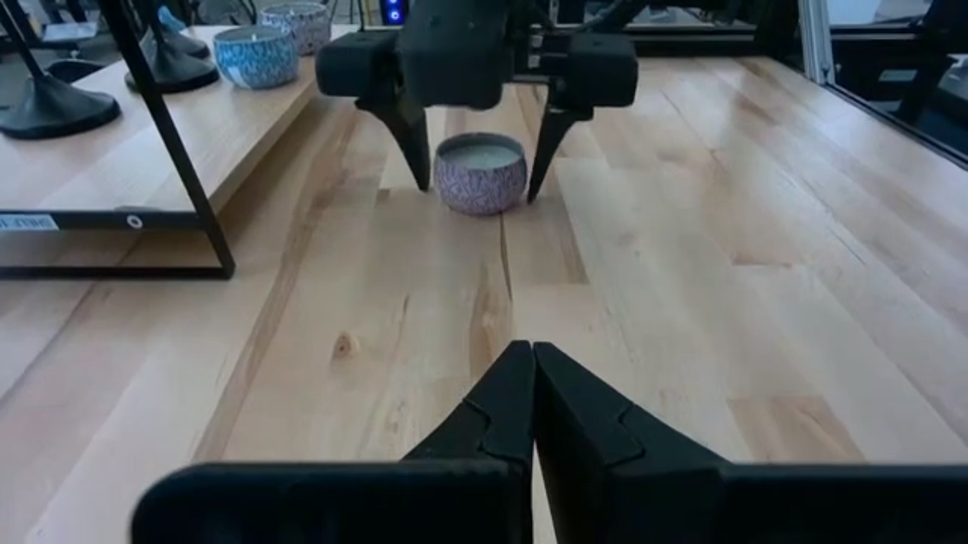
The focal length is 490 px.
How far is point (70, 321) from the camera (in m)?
0.25
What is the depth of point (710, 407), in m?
0.21
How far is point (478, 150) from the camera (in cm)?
33.1
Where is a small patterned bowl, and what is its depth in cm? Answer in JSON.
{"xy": [481, 170], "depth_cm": 30.4}
